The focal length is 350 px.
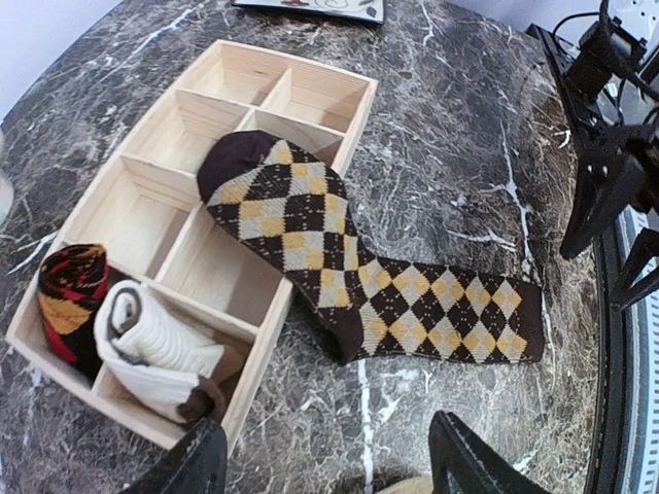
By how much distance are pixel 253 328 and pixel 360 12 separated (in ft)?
1.446

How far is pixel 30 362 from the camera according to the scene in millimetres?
199

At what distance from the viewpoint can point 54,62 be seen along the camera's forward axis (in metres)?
0.353

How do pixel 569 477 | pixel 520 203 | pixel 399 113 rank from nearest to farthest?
pixel 569 477 → pixel 520 203 → pixel 399 113

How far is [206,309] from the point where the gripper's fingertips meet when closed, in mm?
114

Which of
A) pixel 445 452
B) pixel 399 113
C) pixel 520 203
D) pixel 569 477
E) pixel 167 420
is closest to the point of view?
pixel 445 452

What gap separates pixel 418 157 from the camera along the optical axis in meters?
0.316

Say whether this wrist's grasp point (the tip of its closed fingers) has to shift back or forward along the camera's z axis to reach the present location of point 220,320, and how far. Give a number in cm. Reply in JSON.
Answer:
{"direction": "forward", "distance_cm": 9.5}

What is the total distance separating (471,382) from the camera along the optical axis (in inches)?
9.16

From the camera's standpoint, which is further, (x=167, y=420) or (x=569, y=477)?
(x=569, y=477)

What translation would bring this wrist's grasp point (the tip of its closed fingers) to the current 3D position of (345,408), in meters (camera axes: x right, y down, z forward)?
(0.014, 0.052, 0.126)

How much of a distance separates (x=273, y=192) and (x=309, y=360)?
0.113 metres

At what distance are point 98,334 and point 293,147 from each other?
162 mm

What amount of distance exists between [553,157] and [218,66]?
1.256 feet

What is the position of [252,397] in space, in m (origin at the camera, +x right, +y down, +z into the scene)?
(-0.044, 0.096, 0.211)

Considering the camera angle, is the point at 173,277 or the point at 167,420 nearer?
the point at 167,420

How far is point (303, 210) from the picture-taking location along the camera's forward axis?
20.6 centimetres

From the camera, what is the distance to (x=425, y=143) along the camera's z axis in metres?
0.325

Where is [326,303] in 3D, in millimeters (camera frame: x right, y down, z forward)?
(4, 32, 205)

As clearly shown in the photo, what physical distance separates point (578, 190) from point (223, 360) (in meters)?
0.260

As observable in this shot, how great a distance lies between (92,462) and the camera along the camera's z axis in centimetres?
17.9

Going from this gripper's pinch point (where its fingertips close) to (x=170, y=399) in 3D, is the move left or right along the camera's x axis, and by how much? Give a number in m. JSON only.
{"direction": "left", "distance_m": 0.080}

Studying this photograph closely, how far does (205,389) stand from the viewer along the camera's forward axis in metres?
0.155

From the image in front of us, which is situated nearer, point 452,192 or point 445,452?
point 445,452

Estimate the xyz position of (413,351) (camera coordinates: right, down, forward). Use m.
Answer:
(0.064, 0.071, 0.230)

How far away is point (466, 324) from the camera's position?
0.243 meters

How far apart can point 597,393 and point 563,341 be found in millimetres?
67
